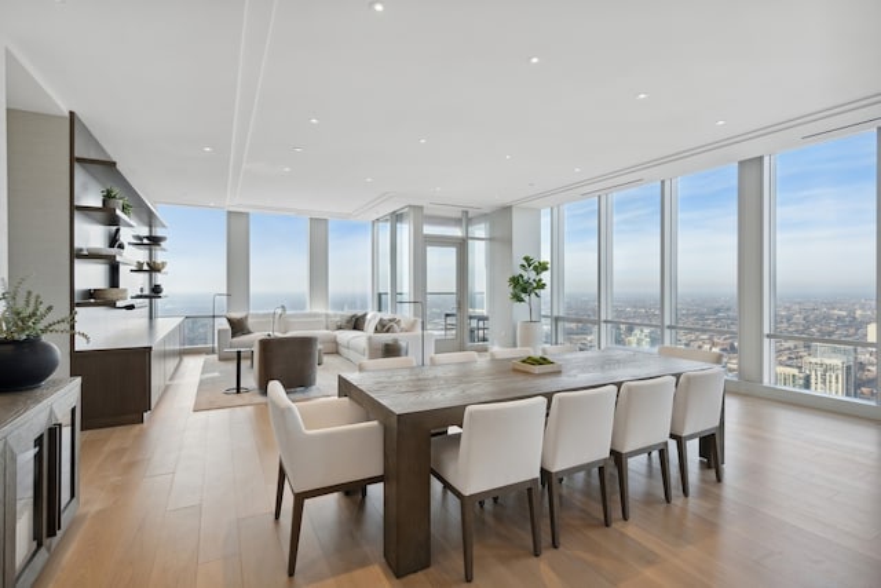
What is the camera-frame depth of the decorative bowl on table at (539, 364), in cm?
296.5
